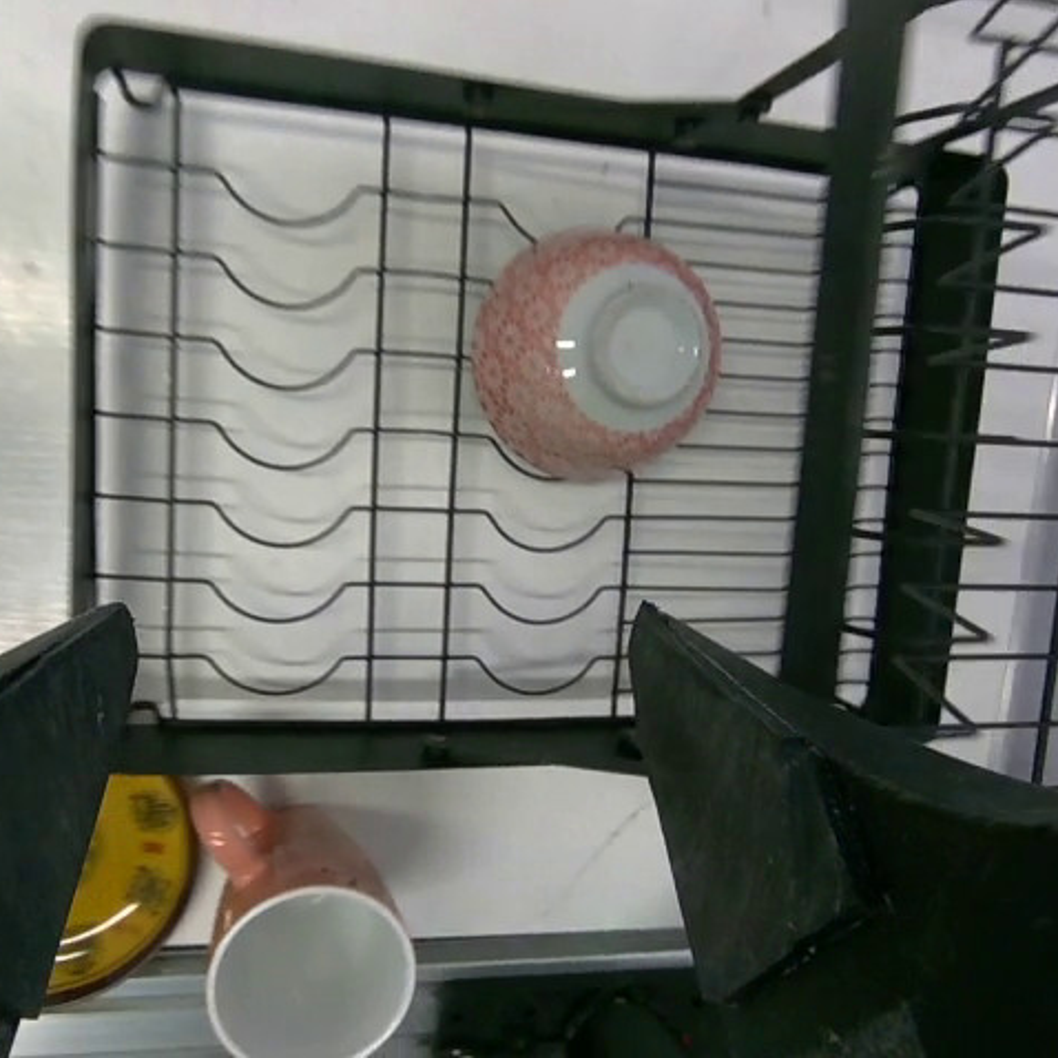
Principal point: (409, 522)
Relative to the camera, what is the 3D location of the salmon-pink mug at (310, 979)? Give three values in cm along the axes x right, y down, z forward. (-4.2, 19.8, 37.6)
